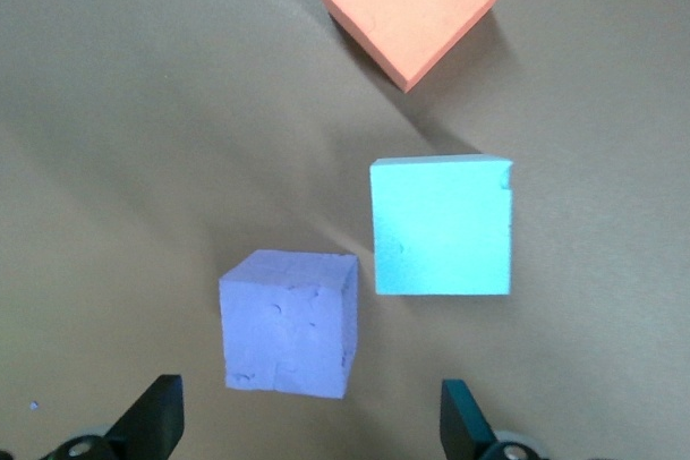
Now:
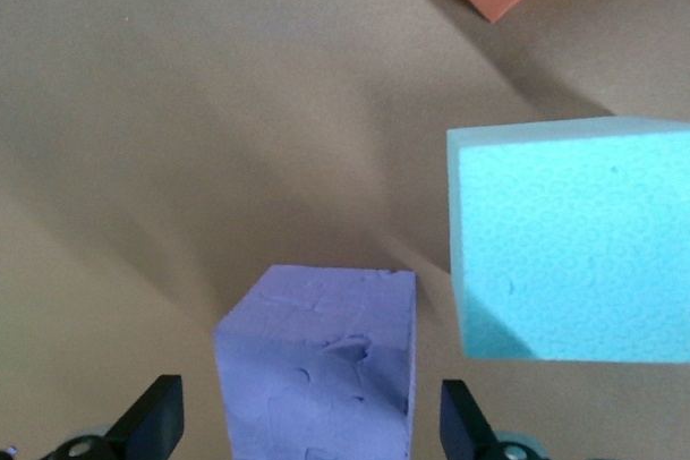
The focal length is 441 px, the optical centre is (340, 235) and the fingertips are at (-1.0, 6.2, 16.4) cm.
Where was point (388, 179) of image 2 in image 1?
[339, 191]
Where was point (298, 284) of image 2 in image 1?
[275, 259]
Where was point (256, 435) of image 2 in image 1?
[243, 354]
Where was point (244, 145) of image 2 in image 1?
[241, 164]
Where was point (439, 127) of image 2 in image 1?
[372, 157]
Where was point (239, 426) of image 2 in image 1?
[232, 348]
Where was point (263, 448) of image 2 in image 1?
[247, 363]
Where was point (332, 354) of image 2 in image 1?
[296, 294]
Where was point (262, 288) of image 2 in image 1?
[250, 260]
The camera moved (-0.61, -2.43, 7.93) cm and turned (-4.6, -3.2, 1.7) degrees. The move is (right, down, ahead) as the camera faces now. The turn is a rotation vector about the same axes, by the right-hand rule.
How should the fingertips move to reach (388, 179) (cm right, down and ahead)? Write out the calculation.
In image 1: (339, 191)
Lens distortion: small
Corrected for the turn = (339, 191) rotated by (4.6, 3.2, -1.7) degrees = (362, 154)
Disparity in x = 362 − 388 = -26 px
Pixels from centre = 362 − 340 = 22 px
Depth = (focal length × move right − pixels from centre × move ahead) ÷ disparity = (441 × (-0.61) − 22 × 7.93) ÷ (-26) = (-269.01 − 174.46) ÷ (-26) = -443.47 ÷ (-26) = 17.1 cm
Right of the camera = (x − centre x) × depth ÷ focal length = (388 − 340) × 17.1 ÷ 441 = 1.9 cm
Down from the camera = (y − centre y) × depth ÷ focal length = (179 − 235) × 17.1 ÷ 441 = -2.2 cm
From the fingertips = (right, down, depth) − fingertips = (1.9, -2.2, 17.1) − (-1.0, 6.2, 16.4) = (2.9, -8.4, 0.7) cm
Between the fingers? no
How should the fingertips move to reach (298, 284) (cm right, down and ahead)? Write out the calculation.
In image 1: (275, 259)
Lens distortion: small
Corrected for the turn = (275, 259) rotated by (4.6, 3.2, -1.7) degrees = (300, 225)
Disparity in y = 225 − 284 = -59 px
Pixels from centre = 225 − 235 = -10 px
Depth = (focal length × move down − pixels from centre × move ahead) ÷ disparity = (441 × (-2.43) − (-10) × 7.93) ÷ (-59) = (-1071.63 − (-79.3)) ÷ (-59) = -992.33 ÷ (-59) = 16.8 cm
Right of the camera = (x − centre x) × depth ÷ focal length = (298 − 340) × 16.8 ÷ 441 = -1.6 cm
Down from the camera = (y − centre y) × depth ÷ focal length = (284 − 235) × 16.8 ÷ 441 = 1.9 cm
From the fingertips = (right, down, depth) − fingertips = (-1.6, 1.9, 16.8) − (-1.0, 6.2, 16.4) = (-0.6, -4.3, 0.4) cm
Between the fingers? no
